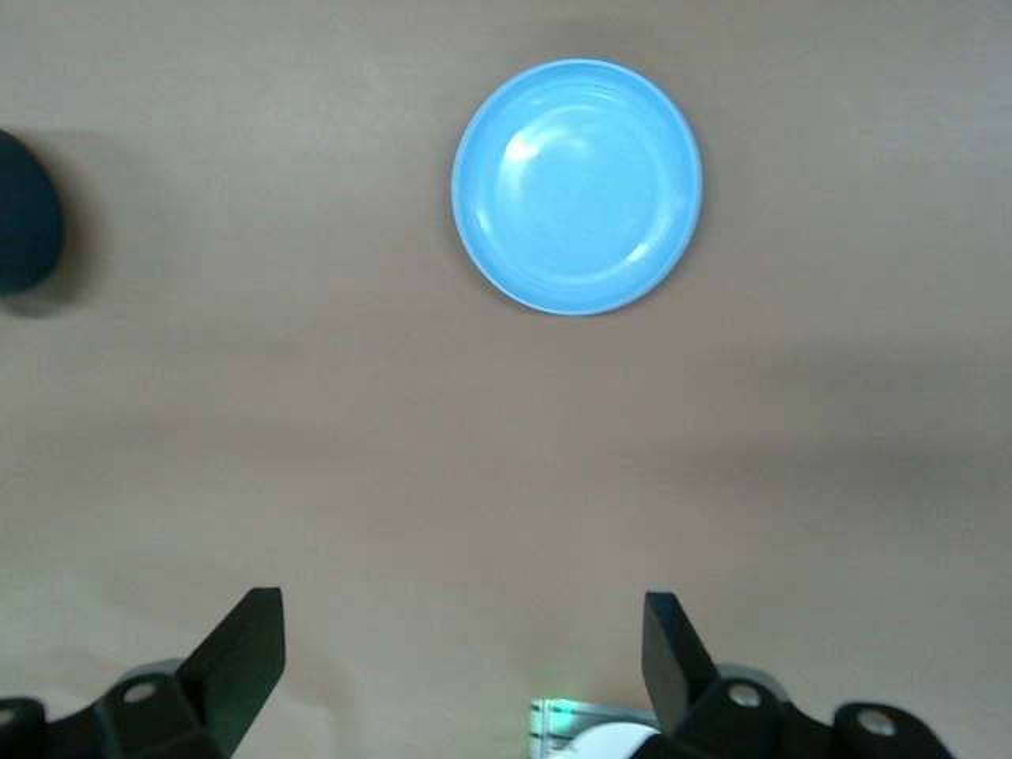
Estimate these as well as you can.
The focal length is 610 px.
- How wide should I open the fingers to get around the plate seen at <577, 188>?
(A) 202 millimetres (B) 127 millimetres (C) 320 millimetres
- (A) 202 millimetres
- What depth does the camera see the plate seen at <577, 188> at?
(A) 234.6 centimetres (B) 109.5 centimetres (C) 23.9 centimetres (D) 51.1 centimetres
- (D) 51.1 centimetres
